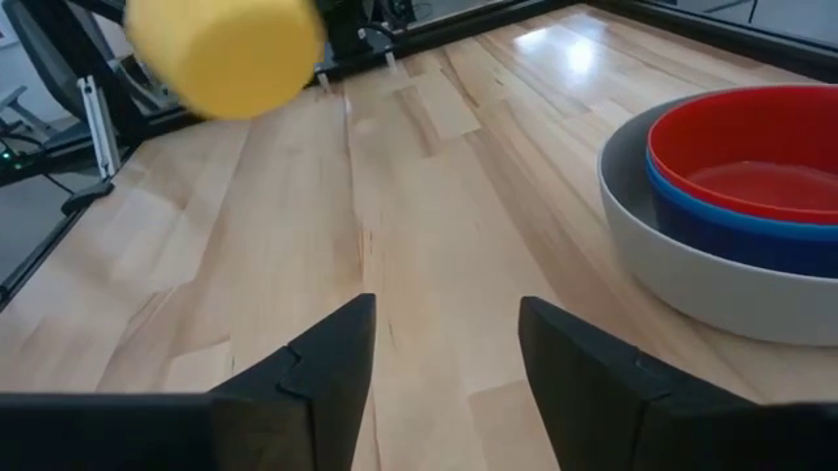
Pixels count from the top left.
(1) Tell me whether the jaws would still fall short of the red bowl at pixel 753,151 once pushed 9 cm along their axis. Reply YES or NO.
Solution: YES
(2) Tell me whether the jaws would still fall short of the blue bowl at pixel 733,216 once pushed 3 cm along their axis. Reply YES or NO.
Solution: YES
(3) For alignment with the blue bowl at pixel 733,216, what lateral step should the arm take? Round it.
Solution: right by 12 cm
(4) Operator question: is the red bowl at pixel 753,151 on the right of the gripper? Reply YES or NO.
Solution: YES
